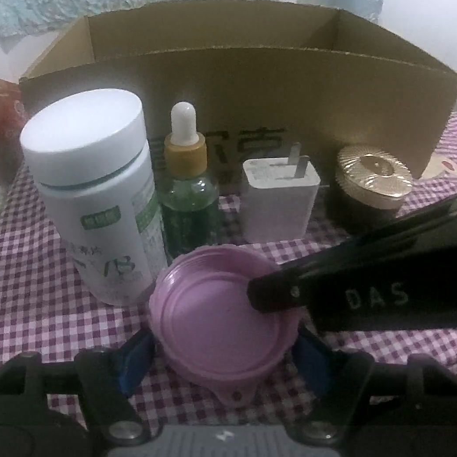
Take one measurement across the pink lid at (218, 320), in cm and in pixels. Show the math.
Actual span: about 6.6 cm
Opposite edges: (182, 377), (261, 255)
Span in pixels = sqrt((261 - 182)^2 + (377 - 255)^2) = 145 px
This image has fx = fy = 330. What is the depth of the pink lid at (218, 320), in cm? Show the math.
Depth = focal length * actual span / span in pixels = 330 * 6.6 / 145 = 15.0 cm
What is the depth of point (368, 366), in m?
0.086
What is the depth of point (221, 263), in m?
0.156
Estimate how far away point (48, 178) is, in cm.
10.7
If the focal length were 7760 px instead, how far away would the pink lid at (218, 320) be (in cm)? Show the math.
Depth = focal length * actual span / span in pixels = 7760 * 6.6 / 145 = 353.2 cm
